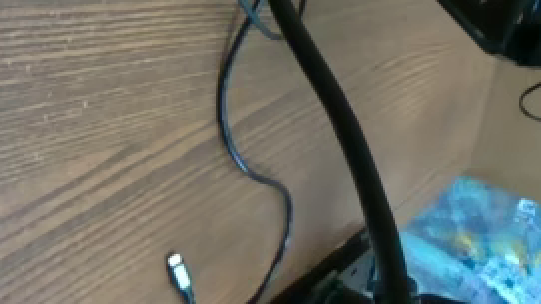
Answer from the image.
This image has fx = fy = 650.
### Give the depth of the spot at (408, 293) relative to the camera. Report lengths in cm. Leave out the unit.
10.7

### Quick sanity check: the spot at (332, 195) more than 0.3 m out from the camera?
Yes

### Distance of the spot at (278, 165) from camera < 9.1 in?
No

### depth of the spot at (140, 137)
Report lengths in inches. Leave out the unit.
15.1

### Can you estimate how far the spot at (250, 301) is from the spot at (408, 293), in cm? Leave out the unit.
46.4

